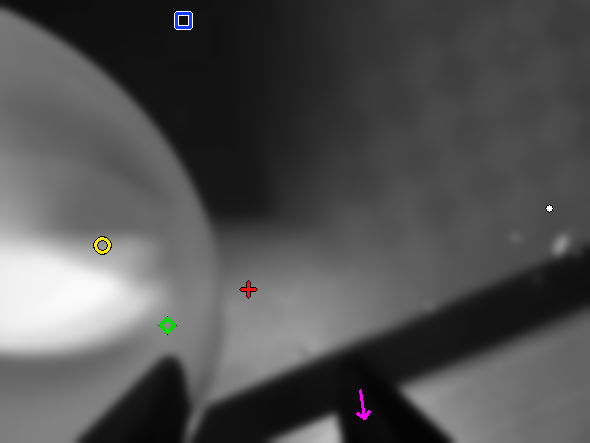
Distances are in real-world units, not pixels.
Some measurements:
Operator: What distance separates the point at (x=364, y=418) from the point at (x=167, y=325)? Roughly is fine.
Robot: The point at (x=364, y=418) and the point at (x=167, y=325) are 77 millimetres apart.
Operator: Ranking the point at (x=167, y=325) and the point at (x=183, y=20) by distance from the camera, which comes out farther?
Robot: Between the point at (x=167, y=325) and the point at (x=183, y=20), the object deeper in the scene is the point at (x=167, y=325).
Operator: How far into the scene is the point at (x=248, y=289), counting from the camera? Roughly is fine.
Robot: The range from the camera to the point at (x=248, y=289) is 140 millimetres.
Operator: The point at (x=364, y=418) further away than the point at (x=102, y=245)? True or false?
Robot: false
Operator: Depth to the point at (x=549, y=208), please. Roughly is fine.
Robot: The estimated depth of the point at (x=549, y=208) from the camera is 149 millimetres.
